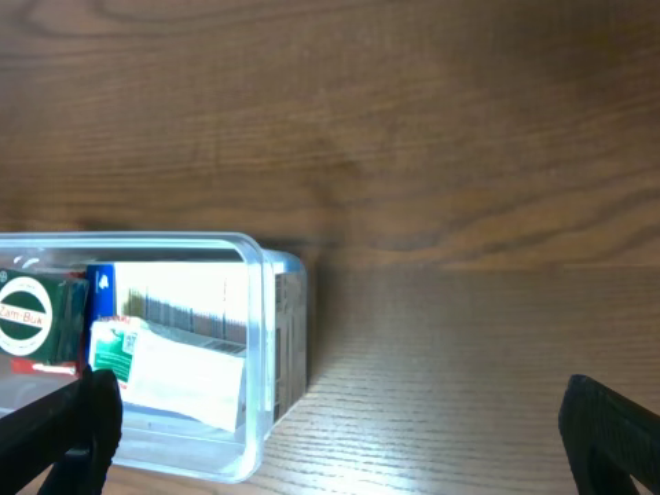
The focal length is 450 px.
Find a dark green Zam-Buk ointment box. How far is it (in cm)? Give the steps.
Position in the image: (36, 325)
Edge pixels: (30, 359), (46, 274)
Size in the image = √((46 - 30)² + (359 - 274)²) = 86 px
Actual size ≈ 6.2 cm
Depth = focal length × actual size / size in the image = 450 × 6.2 / 86 = 32.4 cm
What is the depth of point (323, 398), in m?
0.320
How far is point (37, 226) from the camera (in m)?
0.406
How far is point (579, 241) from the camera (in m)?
0.275
